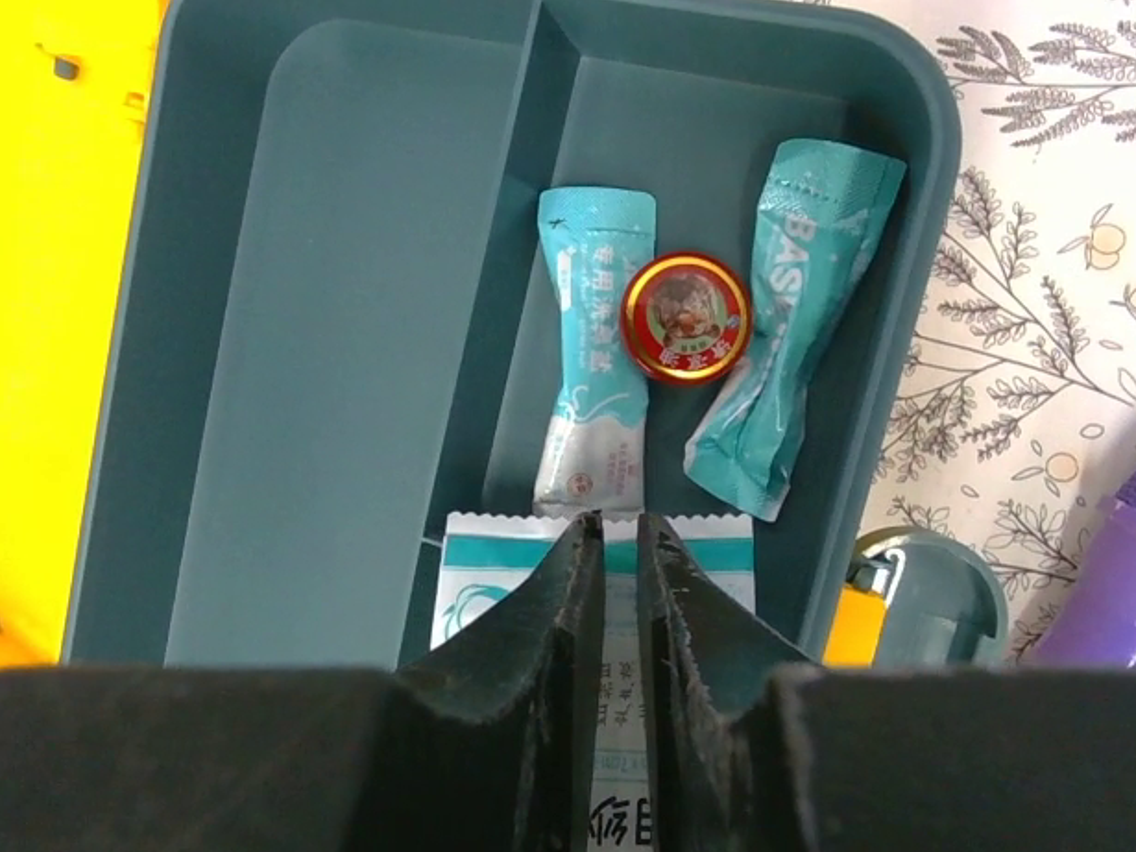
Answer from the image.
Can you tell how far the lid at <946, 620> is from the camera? Depth: 15.3 cm.
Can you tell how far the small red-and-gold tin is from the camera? Depth: 15.6 cm.
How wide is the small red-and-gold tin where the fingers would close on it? I'd put it at 2.5 cm.
